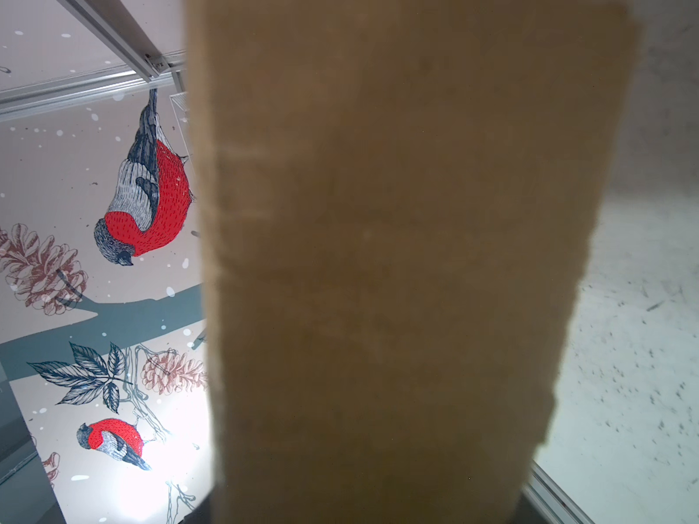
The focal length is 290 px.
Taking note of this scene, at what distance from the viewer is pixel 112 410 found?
0.788 meters

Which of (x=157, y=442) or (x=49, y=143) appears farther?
(x=157, y=442)

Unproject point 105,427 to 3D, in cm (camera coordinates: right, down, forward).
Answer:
(-61.5, 39.1, 79.0)

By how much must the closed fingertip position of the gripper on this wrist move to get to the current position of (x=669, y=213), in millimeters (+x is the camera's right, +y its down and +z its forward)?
(144, -70, 32)

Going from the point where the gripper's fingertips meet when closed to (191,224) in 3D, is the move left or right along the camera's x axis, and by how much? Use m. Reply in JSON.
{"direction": "left", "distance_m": 0.397}

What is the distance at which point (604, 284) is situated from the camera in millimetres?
170

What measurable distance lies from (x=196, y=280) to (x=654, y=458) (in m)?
0.834

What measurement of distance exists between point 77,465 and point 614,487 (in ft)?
3.627

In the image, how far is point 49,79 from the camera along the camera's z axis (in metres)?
0.667

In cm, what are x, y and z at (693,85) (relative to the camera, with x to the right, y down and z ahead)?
(13.6, -6.6, 10.7)

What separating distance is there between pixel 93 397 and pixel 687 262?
1074 millimetres

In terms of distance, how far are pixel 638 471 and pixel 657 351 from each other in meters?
0.094

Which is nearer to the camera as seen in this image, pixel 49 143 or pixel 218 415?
pixel 218 415

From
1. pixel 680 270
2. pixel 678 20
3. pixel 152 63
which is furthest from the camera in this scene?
pixel 152 63

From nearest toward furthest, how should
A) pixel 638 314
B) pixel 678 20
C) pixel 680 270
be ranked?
1. pixel 678 20
2. pixel 680 270
3. pixel 638 314

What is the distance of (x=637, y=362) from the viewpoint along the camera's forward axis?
6.46 inches

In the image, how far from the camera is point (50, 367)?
0.763m

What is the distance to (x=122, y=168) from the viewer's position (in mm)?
733

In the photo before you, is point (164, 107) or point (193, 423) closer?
point (164, 107)

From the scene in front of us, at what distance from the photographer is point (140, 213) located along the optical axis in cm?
74.7

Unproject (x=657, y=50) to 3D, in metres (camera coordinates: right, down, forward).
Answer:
(0.130, -0.084, 0.115)

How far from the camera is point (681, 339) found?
0.137 meters

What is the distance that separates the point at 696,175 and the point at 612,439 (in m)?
0.179

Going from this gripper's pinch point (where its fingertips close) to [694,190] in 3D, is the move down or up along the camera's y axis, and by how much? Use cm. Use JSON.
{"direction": "up", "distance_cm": 7.8}

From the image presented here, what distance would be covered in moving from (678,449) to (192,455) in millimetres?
970

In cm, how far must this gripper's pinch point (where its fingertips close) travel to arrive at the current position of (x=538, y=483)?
35.2

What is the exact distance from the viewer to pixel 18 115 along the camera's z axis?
69.8 cm
